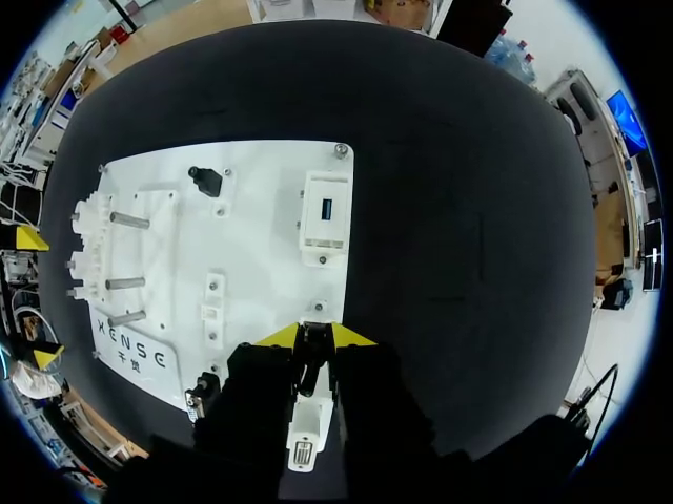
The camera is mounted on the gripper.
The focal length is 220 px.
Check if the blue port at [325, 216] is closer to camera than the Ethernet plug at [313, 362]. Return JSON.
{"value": false}
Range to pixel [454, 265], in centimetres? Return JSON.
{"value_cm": 15.0}
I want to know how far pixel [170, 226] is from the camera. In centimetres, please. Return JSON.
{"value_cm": 14.5}
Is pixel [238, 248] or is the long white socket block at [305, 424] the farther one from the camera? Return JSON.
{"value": "pixel [238, 248]"}
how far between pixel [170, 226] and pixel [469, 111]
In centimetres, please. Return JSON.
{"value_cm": 29.2}
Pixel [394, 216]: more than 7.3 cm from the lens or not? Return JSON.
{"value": true}
